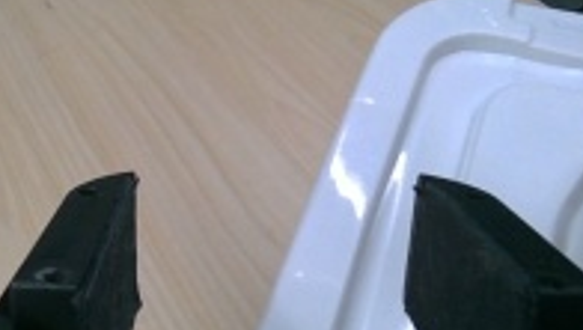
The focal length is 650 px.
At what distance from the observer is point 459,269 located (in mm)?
90

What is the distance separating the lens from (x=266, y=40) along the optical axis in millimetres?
405

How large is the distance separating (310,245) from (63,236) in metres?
0.10

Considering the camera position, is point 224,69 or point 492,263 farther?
point 224,69

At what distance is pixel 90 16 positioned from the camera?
420mm

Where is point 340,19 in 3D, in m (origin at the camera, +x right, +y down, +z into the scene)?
(0.029, -0.092, 0.417)

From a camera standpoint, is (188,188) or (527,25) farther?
(188,188)

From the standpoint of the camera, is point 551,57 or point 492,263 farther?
point 551,57

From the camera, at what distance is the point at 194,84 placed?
382 mm

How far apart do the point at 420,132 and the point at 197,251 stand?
150 millimetres

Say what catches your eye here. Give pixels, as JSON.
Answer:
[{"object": "white lid", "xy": [533, 188]}]

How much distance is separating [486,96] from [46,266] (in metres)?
0.17

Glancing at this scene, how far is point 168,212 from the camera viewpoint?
0.33 metres

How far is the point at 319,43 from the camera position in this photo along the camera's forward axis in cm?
40.3

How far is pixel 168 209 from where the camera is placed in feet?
1.07

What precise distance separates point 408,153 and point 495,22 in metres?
0.06

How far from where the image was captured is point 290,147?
0.35 metres

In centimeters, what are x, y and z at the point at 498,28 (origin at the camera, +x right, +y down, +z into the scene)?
(6.4, -4.3, 21.5)
